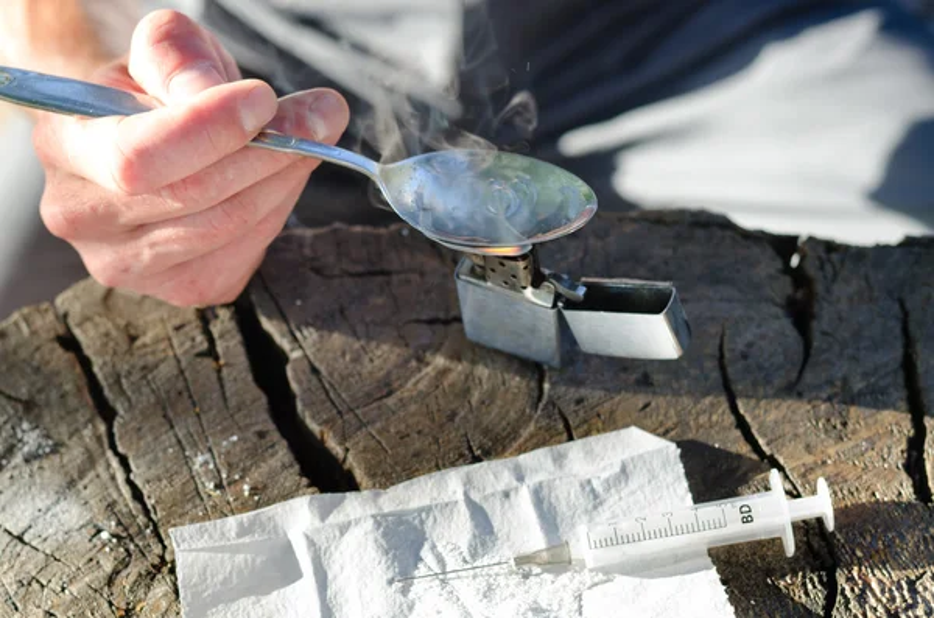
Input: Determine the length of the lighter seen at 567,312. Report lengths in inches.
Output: My estimate is 2.7 inches.
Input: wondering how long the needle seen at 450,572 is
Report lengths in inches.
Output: I'd say 1.3 inches.
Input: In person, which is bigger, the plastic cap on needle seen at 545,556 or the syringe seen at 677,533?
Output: The syringe is bigger.
